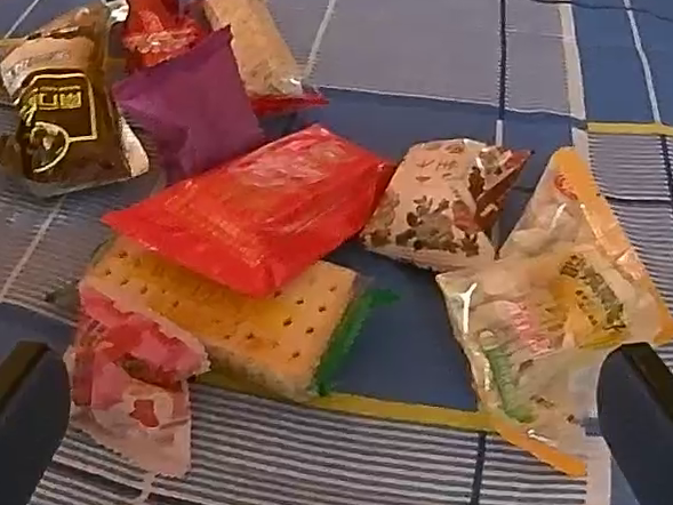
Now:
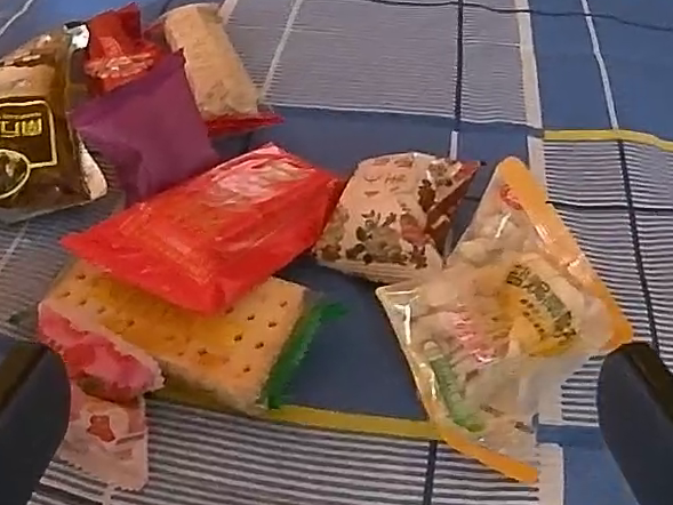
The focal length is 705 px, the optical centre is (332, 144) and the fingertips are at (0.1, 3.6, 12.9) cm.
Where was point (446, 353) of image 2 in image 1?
[501, 343]
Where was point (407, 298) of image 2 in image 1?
[465, 286]
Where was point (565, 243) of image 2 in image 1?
[615, 236]
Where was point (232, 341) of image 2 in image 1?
[281, 325]
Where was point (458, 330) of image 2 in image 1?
[515, 320]
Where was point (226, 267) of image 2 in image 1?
[276, 250]
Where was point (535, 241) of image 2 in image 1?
[588, 232]
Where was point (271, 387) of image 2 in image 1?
[321, 374]
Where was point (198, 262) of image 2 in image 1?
[247, 243]
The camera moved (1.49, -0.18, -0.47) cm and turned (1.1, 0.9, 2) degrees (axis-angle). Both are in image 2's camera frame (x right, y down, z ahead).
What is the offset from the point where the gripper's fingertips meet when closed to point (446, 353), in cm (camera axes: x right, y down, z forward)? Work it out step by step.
In image 1: (501, 343)
Lens distortion: too large to triangulate
Depth ≈ 19.9 cm
Right of the camera ≈ 3.3 cm
Down from the camera ≈ 6.2 cm
Offset = (right, down, depth) - fingertips = (3.3, 6.2, 19.9) - (0.1, 3.6, 12.9) = (3.2, 2.6, 7.0) cm
Between the fingers? no
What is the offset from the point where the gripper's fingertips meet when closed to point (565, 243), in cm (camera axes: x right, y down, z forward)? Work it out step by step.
In image 1: (615, 236)
Lens distortion: too large to triangulate
Depth ≈ 23.3 cm
Right of the camera ≈ 8.1 cm
Down from the camera ≈ 3.4 cm
Offset = (right, down, depth) - fingertips = (8.1, 3.4, 23.3) - (0.1, 3.6, 12.9) = (8.0, -0.2, 10.4) cm
Between the fingers? no
